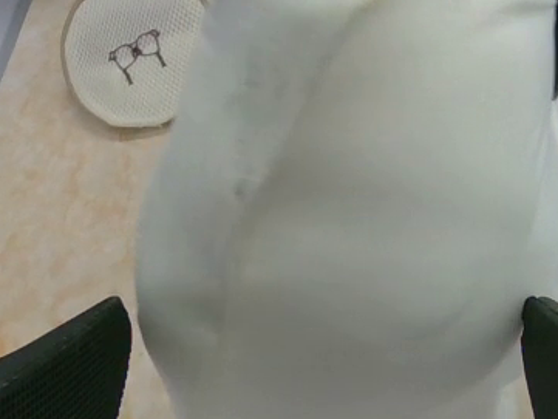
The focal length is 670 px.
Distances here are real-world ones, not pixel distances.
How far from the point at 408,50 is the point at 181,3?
58.8 cm

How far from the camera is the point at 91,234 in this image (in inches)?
25.39

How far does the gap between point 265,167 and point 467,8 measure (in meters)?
0.045

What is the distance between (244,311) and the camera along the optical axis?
125 mm

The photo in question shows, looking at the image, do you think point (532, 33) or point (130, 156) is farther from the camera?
point (130, 156)

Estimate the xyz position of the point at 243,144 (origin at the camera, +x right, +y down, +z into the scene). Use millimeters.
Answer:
(-6, -11, 116)

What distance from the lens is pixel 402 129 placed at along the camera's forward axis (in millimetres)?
116

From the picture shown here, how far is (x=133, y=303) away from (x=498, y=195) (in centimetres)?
50.6

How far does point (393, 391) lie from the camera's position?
0.140m

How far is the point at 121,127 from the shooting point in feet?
2.236

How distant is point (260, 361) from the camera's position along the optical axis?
13.2cm

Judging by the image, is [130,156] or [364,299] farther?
[130,156]

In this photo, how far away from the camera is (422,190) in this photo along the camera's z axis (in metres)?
0.120

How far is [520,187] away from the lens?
0.126 metres

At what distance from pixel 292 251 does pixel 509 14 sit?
5.8 centimetres

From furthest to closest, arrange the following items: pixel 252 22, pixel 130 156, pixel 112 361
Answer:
pixel 130 156, pixel 112 361, pixel 252 22

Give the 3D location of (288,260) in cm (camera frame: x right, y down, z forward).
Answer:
(0.2, 0.9, 12.2)

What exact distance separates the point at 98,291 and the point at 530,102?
1.764 feet

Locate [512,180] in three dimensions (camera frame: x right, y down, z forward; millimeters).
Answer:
(44, -6, 124)

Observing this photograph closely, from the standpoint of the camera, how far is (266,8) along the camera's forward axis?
0.355 ft

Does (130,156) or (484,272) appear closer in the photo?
(484,272)

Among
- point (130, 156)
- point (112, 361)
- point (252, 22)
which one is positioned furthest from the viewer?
point (130, 156)

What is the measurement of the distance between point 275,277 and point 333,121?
0.099ft
